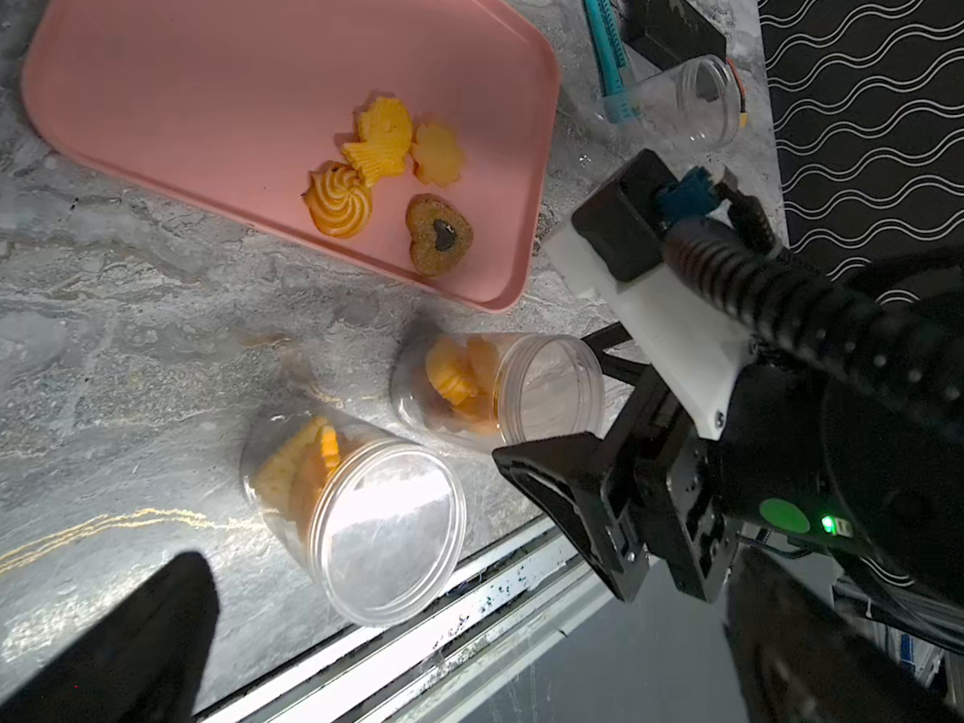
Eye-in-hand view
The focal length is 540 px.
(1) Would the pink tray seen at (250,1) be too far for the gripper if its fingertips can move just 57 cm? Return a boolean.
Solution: False
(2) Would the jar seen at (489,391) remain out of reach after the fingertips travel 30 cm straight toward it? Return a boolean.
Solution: False
